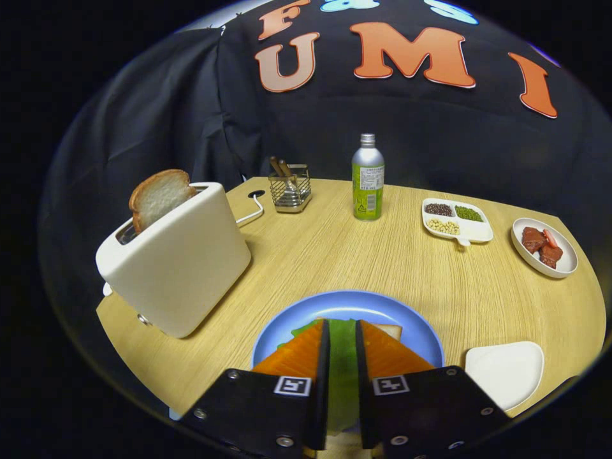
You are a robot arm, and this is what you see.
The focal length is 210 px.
What's the distance from my viewpoint to the toaster near [174, 268]? Tell me briefly. Approximately 20.1 cm.
Estimate how far from the lens the blue plate near [347, 305] is. Answer in a sentence. I'd say 23.7 cm.
Any idea how far the toaster near [174, 268] is from pixel [481, 253]? Tell me briefly. ~47.6 cm
Distance of pixel [481, 253] from the lens? Answer in a sentence. The depth is 28.1 cm.
